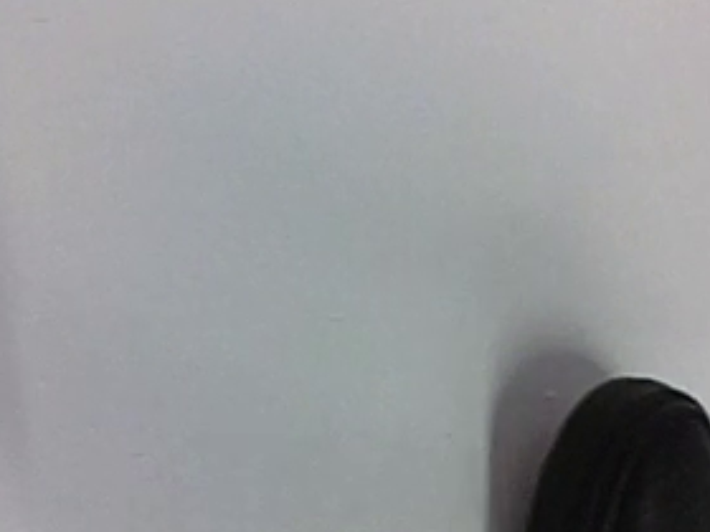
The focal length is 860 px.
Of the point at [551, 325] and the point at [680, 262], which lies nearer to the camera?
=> The point at [551, 325].
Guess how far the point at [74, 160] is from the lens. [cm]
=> Roughly 20.1 centimeters.
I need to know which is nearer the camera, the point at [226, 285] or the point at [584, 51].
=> The point at [226, 285].
